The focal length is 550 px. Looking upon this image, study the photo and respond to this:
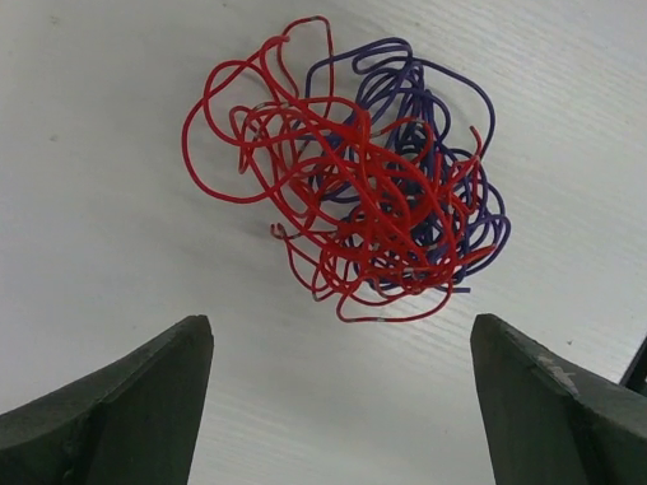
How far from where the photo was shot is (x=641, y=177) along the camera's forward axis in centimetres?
23.1

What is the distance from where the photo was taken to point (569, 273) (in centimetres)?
23.8

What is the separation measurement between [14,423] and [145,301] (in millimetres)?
156

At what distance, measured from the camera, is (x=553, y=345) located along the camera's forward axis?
9.65 inches

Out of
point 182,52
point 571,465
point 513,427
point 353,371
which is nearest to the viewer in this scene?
point 571,465

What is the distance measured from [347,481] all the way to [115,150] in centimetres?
17.8

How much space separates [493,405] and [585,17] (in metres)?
0.172

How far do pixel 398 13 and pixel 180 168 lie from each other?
0.344 feet

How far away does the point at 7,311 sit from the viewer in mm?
231

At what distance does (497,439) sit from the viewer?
4.69 inches

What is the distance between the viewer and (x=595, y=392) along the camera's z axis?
0.287ft

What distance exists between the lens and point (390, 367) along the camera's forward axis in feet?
0.798

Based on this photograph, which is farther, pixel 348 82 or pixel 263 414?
pixel 263 414

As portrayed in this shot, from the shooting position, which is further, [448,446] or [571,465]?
[448,446]

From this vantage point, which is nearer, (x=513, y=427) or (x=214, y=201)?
(x=513, y=427)

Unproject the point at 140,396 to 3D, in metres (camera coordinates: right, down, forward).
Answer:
(-0.032, 0.027, 0.097)

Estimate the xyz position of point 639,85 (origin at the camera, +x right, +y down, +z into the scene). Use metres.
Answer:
(0.131, -0.065, 0.223)

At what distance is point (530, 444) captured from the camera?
0.321 feet

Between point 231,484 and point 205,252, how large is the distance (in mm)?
109

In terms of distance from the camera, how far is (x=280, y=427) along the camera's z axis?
0.247 meters

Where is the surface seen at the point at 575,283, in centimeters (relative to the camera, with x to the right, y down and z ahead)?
(11.2, 1.8, 23.9)

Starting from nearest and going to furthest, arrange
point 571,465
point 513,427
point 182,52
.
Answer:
1. point 571,465
2. point 513,427
3. point 182,52

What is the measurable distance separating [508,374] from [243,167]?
0.142m
